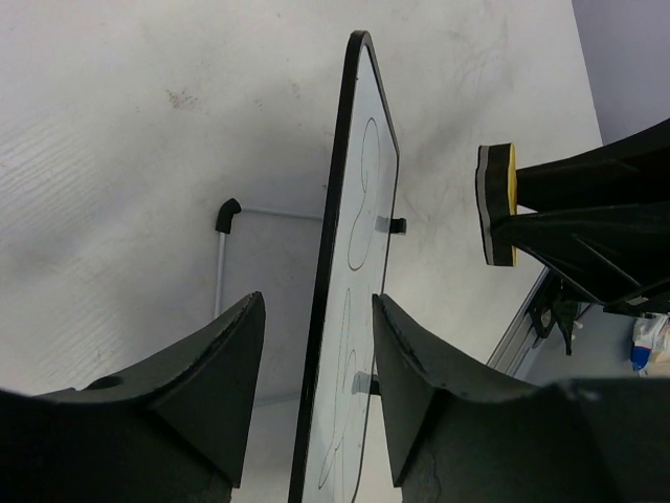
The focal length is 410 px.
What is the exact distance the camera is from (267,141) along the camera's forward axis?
0.311 metres

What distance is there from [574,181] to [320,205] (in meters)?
0.186

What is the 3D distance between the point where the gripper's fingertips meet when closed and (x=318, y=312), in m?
0.017

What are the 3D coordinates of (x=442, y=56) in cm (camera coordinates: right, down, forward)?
(11.5, -21.1, 43.1)

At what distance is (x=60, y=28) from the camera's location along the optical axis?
22.7 cm

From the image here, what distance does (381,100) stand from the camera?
23.4 cm

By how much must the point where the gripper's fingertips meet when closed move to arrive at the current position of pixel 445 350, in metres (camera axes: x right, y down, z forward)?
(0.031, 0.004, -0.056)

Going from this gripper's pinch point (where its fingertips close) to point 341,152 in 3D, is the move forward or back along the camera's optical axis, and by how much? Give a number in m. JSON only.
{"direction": "forward", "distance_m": 0.019}

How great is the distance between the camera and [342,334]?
0.207 metres

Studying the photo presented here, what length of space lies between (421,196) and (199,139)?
233 millimetres

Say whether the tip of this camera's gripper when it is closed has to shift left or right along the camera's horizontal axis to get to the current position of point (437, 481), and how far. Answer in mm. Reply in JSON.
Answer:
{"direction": "right", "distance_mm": 23}

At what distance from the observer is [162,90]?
263mm

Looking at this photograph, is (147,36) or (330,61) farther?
(330,61)

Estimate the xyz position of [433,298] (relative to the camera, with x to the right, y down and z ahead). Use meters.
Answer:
(0.109, 0.045, 0.446)

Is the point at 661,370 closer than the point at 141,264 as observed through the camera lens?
No

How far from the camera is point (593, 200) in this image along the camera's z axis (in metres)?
0.241

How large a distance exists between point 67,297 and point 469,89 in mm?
438

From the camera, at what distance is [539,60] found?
0.558 meters

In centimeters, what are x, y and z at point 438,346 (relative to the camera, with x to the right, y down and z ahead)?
(2.4, 2.1, 9.6)

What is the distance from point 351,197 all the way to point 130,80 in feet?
0.550

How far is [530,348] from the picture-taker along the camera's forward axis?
59.9 cm

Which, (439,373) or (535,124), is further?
(535,124)

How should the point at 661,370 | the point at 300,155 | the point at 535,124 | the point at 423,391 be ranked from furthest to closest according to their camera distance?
1. the point at 661,370
2. the point at 535,124
3. the point at 300,155
4. the point at 423,391

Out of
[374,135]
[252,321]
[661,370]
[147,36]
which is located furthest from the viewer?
[661,370]

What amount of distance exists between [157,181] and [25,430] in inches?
9.71

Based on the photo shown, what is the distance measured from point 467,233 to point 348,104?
34.6cm

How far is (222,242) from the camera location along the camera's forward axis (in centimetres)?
29.3
